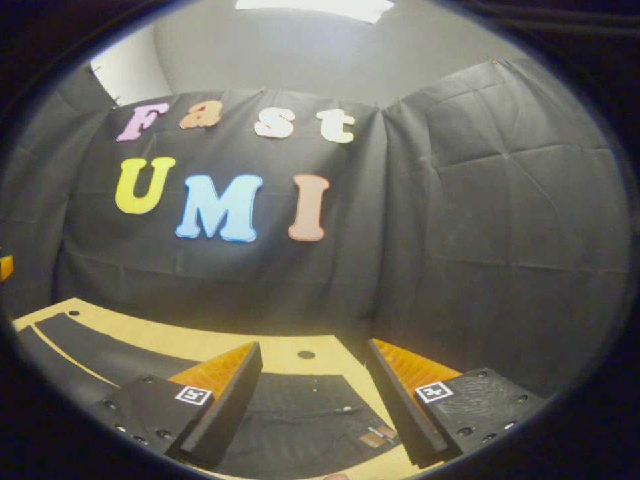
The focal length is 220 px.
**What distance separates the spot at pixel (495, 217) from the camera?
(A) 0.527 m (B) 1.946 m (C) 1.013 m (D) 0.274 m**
A

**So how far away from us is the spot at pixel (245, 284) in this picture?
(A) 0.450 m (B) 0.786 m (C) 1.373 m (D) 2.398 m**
B

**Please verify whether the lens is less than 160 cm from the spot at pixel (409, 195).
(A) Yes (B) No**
A

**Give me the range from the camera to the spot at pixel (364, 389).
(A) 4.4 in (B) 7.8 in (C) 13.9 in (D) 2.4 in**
C

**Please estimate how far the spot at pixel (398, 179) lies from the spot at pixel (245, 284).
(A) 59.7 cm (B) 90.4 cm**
B

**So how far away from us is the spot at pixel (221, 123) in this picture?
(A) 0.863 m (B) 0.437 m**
A

